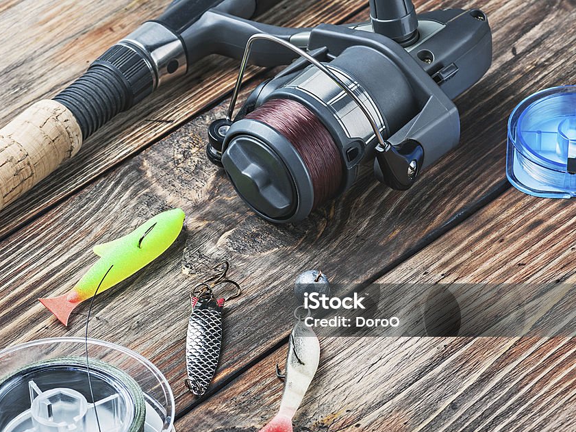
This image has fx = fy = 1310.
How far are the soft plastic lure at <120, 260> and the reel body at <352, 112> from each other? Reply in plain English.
The actual distance between the soft plastic lure at <120, 260> and the reel body at <352, 112> is close to 12.1 cm.
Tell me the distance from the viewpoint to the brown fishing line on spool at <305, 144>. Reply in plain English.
The brown fishing line on spool at <305, 144> has a depth from the camera of 56.8 cm.
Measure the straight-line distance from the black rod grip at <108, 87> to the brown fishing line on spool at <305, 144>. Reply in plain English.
Straight-line distance, the black rod grip at <108, 87> to the brown fishing line on spool at <305, 144>: 11.6 cm.
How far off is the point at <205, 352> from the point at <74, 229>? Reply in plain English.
The Euclidean distance from the point at <74, 229> to the point at <205, 352> measures 9.7 cm.
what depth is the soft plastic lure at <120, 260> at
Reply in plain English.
In camera coordinates, the soft plastic lure at <120, 260> has a depth of 58.0 cm.
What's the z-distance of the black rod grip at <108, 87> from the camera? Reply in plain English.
In camera coordinates, the black rod grip at <108, 87> has a depth of 63.3 cm.
